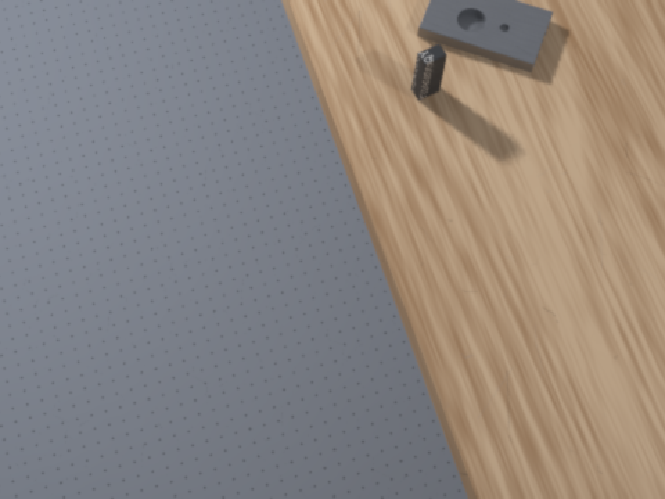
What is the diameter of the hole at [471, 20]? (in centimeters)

~2.5 centimetres

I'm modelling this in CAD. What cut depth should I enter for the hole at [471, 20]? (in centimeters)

~0.8 centimetres

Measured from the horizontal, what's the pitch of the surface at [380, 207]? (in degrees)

~0 deg

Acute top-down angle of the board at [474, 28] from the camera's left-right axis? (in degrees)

~21 deg

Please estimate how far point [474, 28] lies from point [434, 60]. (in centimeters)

~9.5 centimetres

